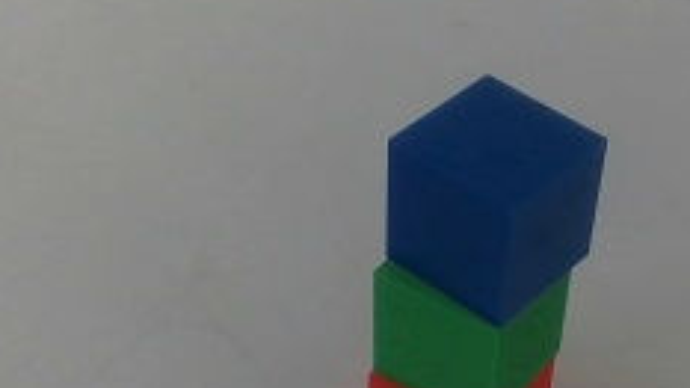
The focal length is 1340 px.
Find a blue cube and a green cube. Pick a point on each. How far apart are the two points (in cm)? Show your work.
Blue cube: at (498, 164), depth: about 41.4 cm
Green cube: at (457, 359), depth: about 45.6 cm
Difference in the image plane: about 6.2 cm
Depth difference = 45.6 - 41.4 = 4.2 cm
Distance = sqrt(difference in the image plane^2 + depth difference^2) = sqrt(6.2^2 + 4.2^2) = 7.5 cm
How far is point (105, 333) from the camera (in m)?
0.575
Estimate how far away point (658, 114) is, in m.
0.712
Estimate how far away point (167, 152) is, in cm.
65.9
